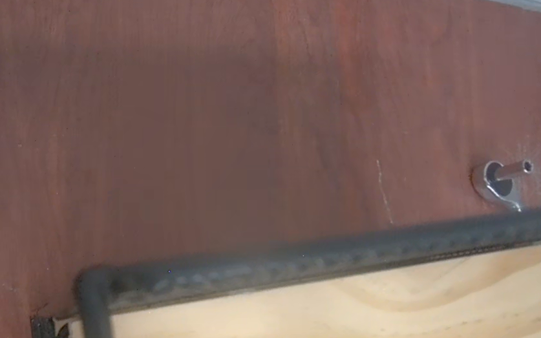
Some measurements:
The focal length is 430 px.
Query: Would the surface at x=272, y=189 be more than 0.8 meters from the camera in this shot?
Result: no
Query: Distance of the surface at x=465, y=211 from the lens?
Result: The surface at x=465, y=211 is at a depth of 0.476 meters.
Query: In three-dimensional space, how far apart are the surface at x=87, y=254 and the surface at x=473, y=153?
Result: The straight-line distance between the surface at x=87, y=254 and the surface at x=473, y=153 is 0.382 meters.
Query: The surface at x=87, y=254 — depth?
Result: Judging by eye, the surface at x=87, y=254 is 0.277 meters from the camera.
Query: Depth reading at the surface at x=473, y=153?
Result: The surface at x=473, y=153 lies at roughly 0.498 meters from the camera.
